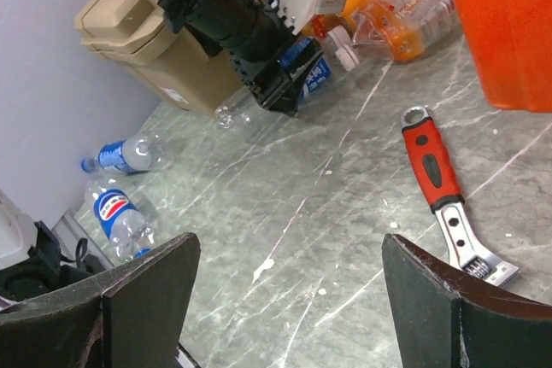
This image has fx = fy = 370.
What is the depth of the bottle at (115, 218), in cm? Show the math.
Actual size ≈ 5.9 cm
Endpoints: (102, 227), (134, 206)
Apparent size = √((134 - 102)² + (227 - 206)²) = 38 px
Depth = focal length × actual size / apparent size = 370 × 5.9 / 38 = 57.4 cm
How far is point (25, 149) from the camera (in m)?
0.666
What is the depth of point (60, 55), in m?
0.663
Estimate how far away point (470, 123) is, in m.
0.370
